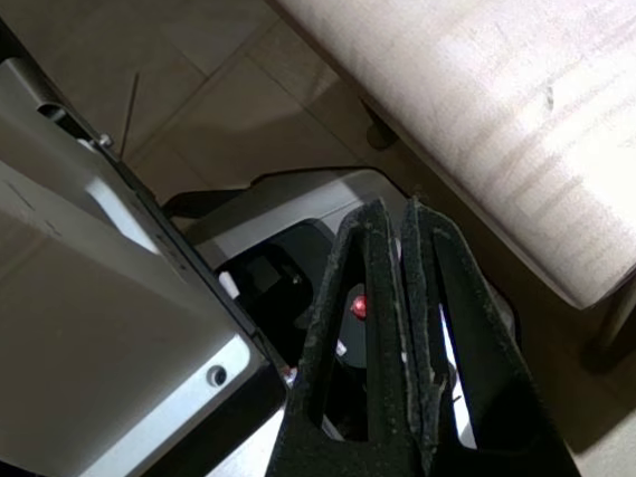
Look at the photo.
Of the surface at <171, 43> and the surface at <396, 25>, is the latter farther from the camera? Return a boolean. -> False
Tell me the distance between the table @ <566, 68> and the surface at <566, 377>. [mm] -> 765
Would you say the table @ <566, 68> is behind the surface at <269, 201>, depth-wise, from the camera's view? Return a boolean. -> False
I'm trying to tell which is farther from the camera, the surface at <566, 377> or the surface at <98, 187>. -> surface at <566, 377>
